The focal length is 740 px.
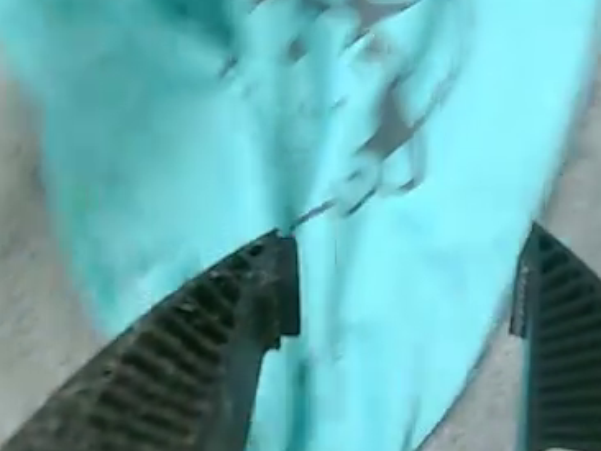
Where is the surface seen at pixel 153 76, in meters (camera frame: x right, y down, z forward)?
(-0.055, -0.056, 0.279)

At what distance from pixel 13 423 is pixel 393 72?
19.1 centimetres

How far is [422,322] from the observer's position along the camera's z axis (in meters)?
0.286

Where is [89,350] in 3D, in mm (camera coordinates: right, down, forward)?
(-77, 45, 289)

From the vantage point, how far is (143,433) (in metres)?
0.092

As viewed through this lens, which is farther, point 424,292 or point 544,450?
point 424,292

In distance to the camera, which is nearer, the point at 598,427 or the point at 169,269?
the point at 598,427

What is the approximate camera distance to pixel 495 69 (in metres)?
0.280

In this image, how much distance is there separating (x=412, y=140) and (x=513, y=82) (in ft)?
0.149

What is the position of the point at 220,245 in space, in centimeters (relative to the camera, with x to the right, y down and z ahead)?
(-2.9, 0.7, 28.2)

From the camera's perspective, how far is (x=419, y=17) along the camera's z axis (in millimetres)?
277

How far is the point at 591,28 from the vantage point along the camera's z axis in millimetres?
280

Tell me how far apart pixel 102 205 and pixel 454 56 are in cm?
14.4

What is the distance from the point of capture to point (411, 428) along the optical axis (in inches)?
11.35

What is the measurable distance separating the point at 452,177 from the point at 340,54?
0.064m

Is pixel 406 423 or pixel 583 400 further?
pixel 406 423

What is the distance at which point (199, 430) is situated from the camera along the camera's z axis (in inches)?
3.65

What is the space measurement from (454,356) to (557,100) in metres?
0.106

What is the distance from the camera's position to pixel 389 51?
27.8 centimetres

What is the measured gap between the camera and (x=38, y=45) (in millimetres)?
277
